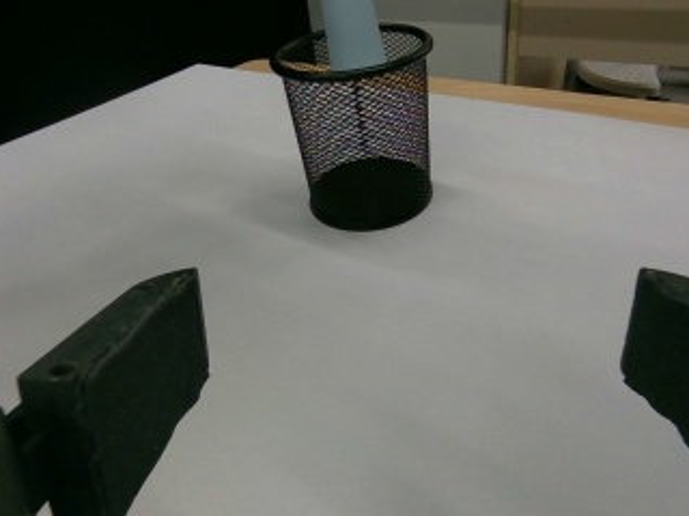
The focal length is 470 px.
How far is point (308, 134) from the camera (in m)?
0.26
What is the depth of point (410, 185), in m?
0.28
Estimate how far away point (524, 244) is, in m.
0.26
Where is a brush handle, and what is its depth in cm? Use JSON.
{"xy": [349, 31], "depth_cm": 26.7}
